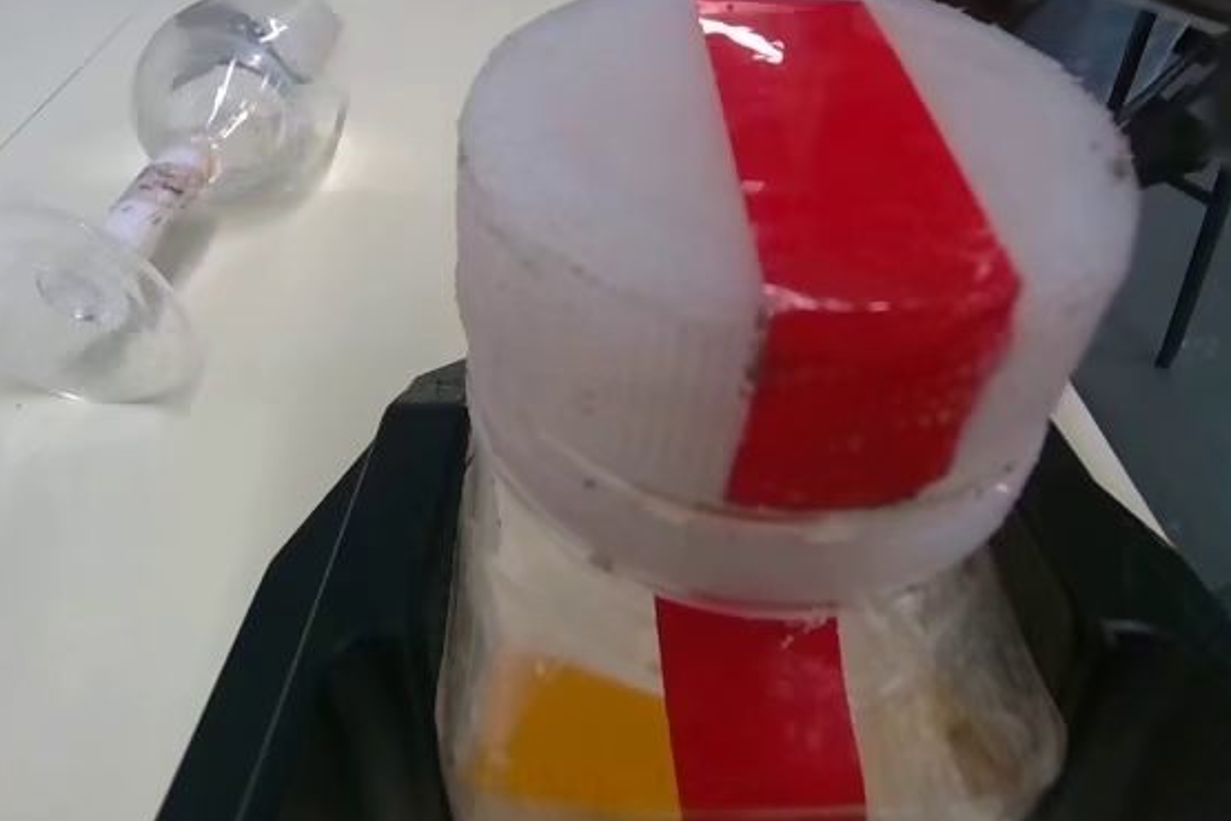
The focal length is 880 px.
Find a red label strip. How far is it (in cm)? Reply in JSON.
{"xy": [757, 706], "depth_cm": 5.7}
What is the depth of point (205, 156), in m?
0.32
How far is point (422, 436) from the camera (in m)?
0.07
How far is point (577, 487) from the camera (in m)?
0.06
